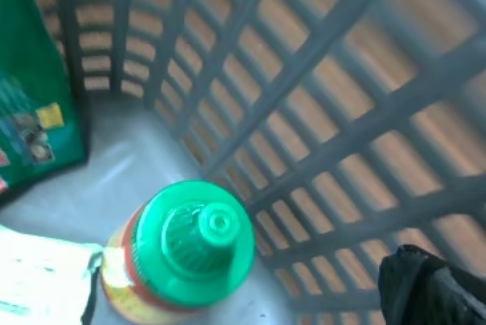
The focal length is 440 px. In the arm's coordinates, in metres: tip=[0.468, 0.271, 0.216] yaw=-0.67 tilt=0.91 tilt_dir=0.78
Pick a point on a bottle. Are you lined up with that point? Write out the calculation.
Bottle: at (179, 253)
Going straight down, the gripper lands at: (159, 282)
Error right in the picture ≈ 0.004 m
Error up in the picture ≈ 0.007 m
Picture right, in the arm's axes = (cos(yaw), sin(yaw)) = (cos(-0.67), sin(-0.67)) = (0.784, -0.621)
Picture up, in the arm's axes = (-sin(yaw), cos(yaw)) = (0.621, 0.784)
Move = error right × picture right + error up × picture up = 0.004 × (0.784, -0.621) + 0.007 × (0.621, 0.784) = (0.007, 0.003) m
Goal = tip + move = (0.468, 0.271) + (0.007, 0.003) = (0.475, 0.274) m
Distance to move = √(0.007² + 0.003²) = 0.008 m
Lined up (within 0.02 m)? 0.008 < 0.02, so yes
